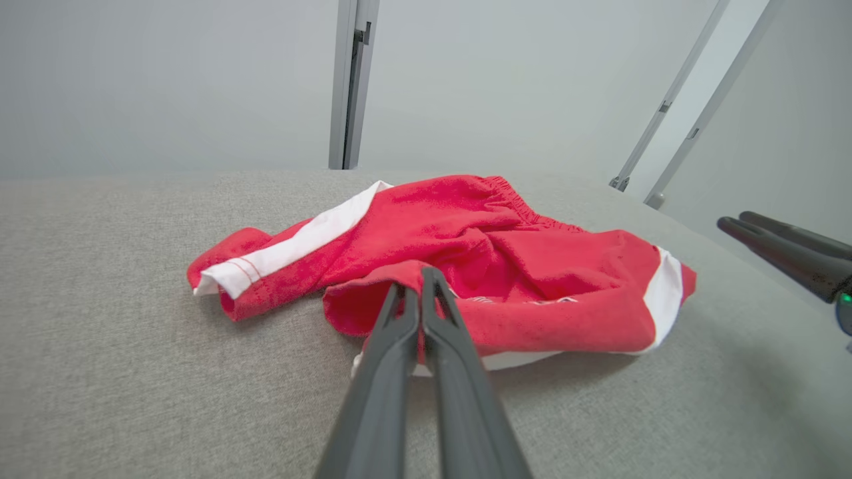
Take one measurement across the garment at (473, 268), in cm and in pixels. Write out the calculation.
Actual size ≈ 27.6 cm
Opposite edges: (281, 232), (679, 307)
Size in pixels = sqrt((679 - 281)^2 + (307 - 232)^2) = 405 px
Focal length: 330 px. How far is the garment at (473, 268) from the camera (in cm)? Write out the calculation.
Distance = focal length * actual size / size in pixels = 330 * 27.6 / 405 = 22.5 cm
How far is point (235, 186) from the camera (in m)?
0.291
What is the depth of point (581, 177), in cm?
58.3
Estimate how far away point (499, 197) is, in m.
0.298
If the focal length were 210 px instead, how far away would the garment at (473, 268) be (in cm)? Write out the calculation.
Distance = focal length * actual size / size in pixels = 210 * 27.6 / 405 = 14.3 cm
